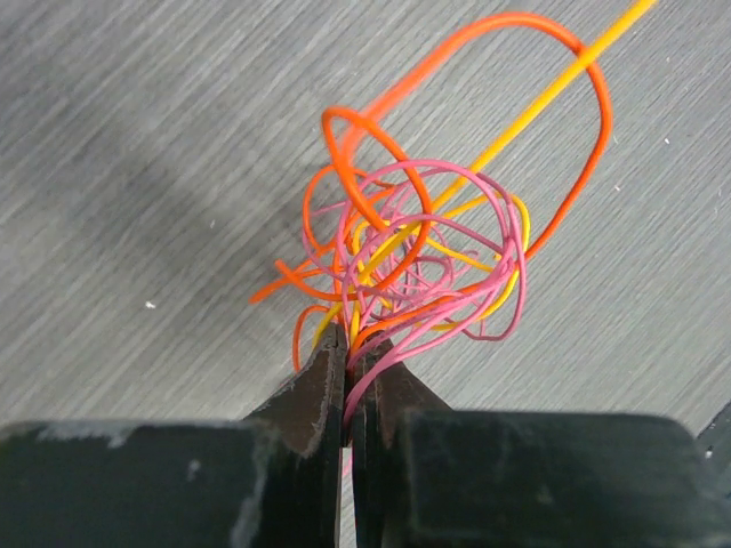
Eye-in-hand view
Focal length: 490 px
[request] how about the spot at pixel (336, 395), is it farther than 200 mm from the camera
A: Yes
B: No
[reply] B
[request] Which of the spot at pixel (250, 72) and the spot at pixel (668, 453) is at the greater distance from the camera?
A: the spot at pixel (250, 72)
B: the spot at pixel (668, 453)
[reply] A
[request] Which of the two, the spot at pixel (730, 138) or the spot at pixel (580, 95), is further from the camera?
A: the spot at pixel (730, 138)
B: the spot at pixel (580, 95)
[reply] A
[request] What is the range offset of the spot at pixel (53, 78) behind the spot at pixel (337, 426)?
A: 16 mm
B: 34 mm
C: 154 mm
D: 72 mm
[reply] D
